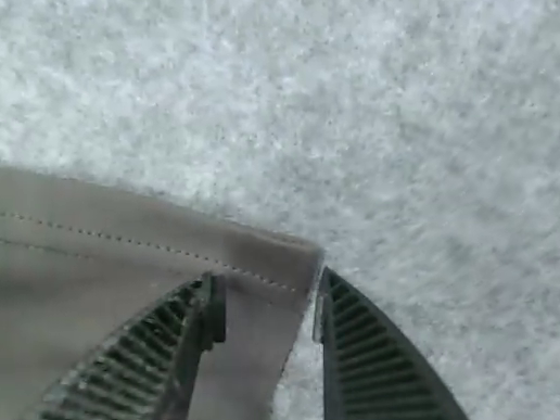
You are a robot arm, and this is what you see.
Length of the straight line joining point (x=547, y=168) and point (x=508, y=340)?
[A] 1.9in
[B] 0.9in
A
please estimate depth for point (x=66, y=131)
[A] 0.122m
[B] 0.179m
A
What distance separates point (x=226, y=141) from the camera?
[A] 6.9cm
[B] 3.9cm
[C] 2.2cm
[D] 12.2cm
D
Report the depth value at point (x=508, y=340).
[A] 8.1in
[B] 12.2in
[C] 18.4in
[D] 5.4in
D
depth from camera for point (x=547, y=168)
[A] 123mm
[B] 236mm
A
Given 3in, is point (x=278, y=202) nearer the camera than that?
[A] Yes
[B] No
B
